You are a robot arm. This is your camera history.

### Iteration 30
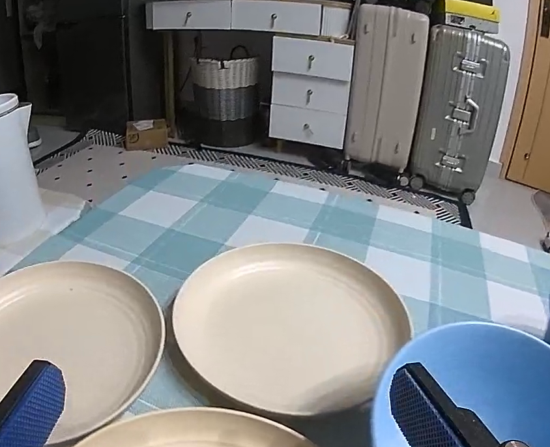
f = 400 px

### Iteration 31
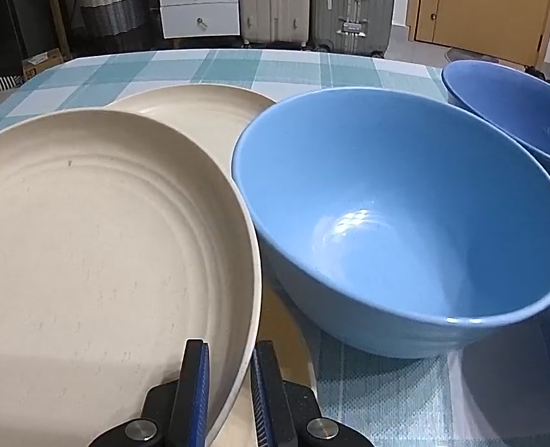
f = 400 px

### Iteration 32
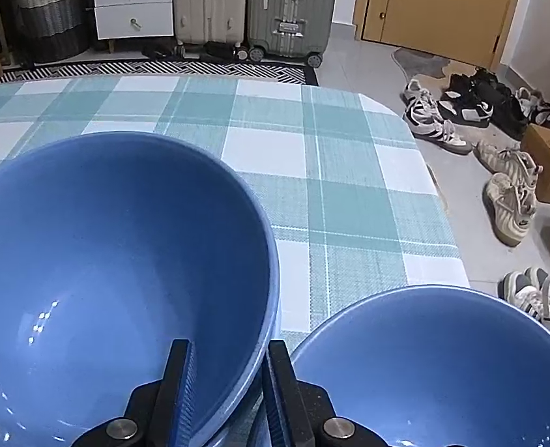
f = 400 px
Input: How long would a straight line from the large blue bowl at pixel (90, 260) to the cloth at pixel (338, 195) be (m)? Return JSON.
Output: {"estimate_m": 0.23}
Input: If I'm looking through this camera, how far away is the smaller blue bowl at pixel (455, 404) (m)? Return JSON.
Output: {"estimate_m": 0.19}
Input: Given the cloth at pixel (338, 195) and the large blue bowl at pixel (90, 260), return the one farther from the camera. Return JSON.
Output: {"estimate": "cloth"}
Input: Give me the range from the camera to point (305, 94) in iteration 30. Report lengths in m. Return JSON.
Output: {"estimate_m": 1.85}
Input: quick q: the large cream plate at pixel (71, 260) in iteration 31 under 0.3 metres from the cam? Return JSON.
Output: {"estimate": true}
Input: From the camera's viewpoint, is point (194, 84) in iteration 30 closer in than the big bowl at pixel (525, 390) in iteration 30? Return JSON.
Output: {"estimate": false}
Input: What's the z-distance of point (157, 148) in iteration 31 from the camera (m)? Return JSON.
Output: {"estimate_m": 0.18}
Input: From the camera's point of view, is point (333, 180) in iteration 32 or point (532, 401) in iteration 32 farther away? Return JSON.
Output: {"estimate": "point (333, 180) in iteration 32"}
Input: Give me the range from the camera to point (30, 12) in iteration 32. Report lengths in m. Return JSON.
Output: {"estimate_m": 1.48}
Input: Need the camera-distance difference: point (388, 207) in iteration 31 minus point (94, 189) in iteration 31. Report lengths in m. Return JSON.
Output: {"estimate_m": 0.09}
